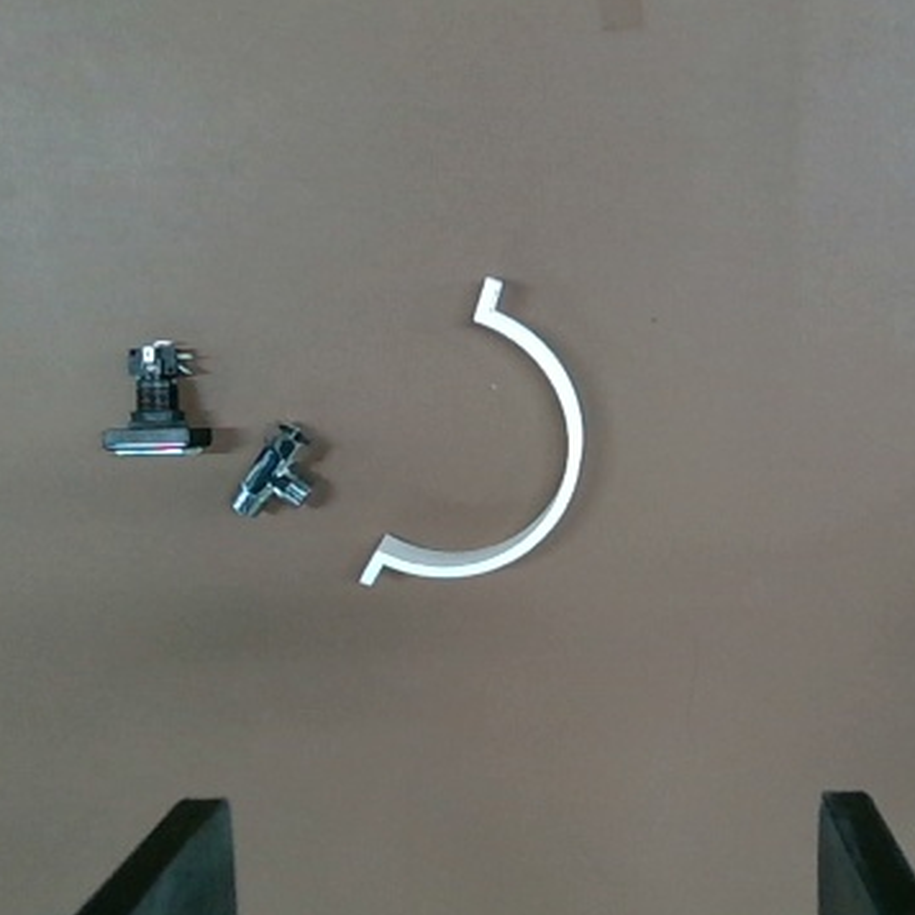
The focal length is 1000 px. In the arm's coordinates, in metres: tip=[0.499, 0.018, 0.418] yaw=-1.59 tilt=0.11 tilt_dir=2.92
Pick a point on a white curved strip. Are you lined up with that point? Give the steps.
White curved strip: pixel (575, 439)
Going straight down, the gripper lands at: (593, 404)
Error right in the image ≈ -0.011 m
Error up in the image ≈ -0.018 m
Image right, in the arm's axes = (cos(yaw), sin(yaw)) = (cos(-1.59), sin(-1.59)) = (-0.019, -1.000)
Image up, in the arm's axes = (-sin(yaw), cos(yaw)) = (1.000, -0.019)
Move = error right * image right + error up * image up = -0.011 * (-0.019, -1.000) + (-0.018) * (1.000, -0.019) = (-0.018, 0.011) m
Target = tip + move = (0.499, 0.018) + (-0.018, 0.011) = (0.481, 0.029) m
Length of the move = sqrt((-0.018)^2 + 0.011^2) = 0.021 m
Lined up (within 0.02 m)? 0.021 >= 0.02, so no
